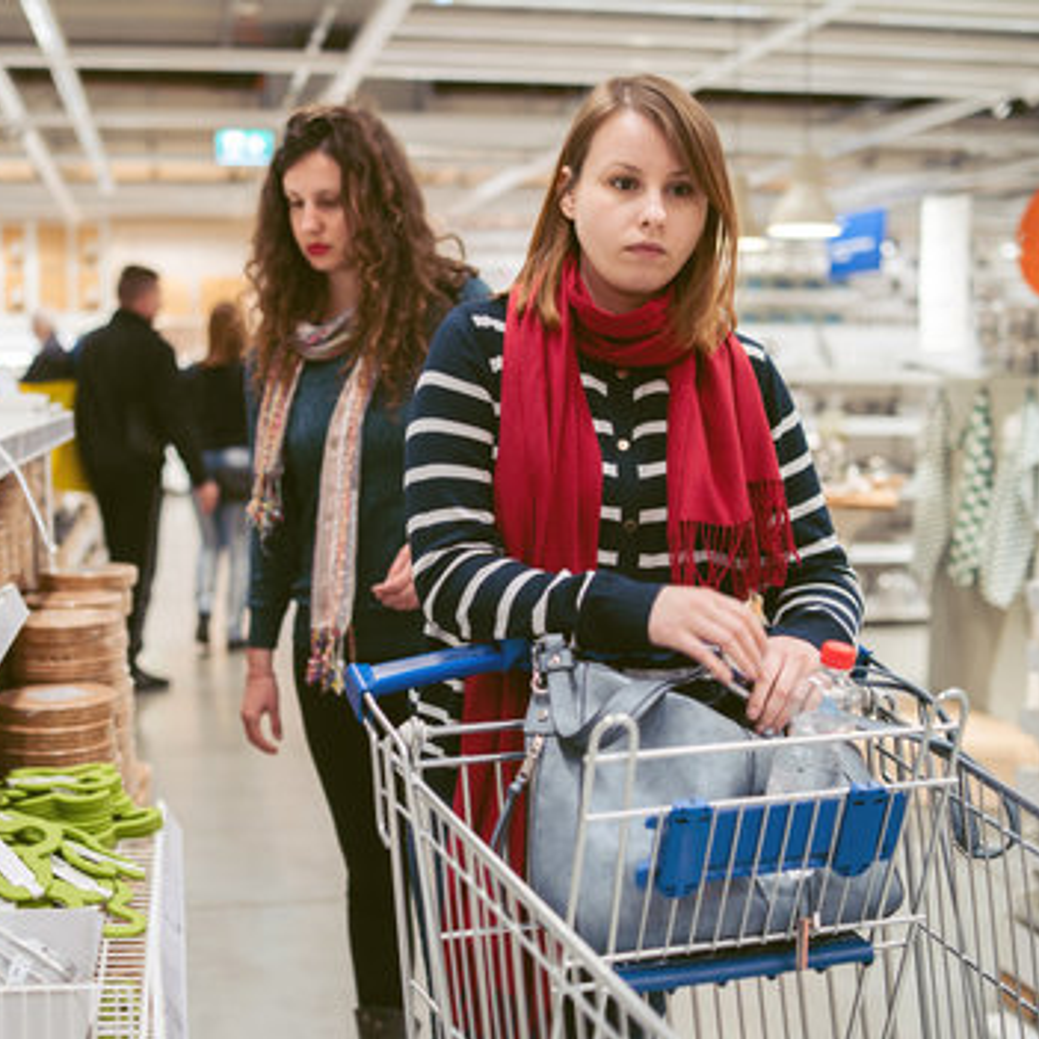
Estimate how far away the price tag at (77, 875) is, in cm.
221.0
